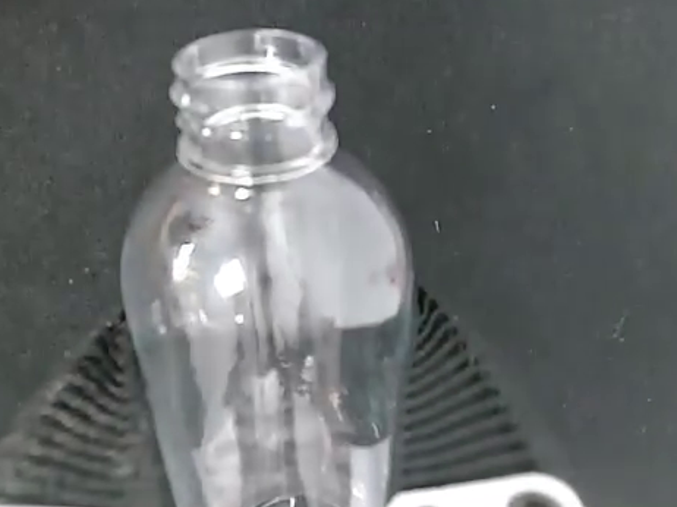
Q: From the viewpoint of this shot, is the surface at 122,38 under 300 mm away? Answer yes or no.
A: yes
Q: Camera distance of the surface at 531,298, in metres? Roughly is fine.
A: The camera is 0.20 m from the surface at 531,298.
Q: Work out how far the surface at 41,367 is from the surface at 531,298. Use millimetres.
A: 135 mm
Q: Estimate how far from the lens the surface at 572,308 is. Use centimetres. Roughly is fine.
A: I'd estimate 21 cm.
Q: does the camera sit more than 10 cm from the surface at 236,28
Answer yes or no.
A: yes
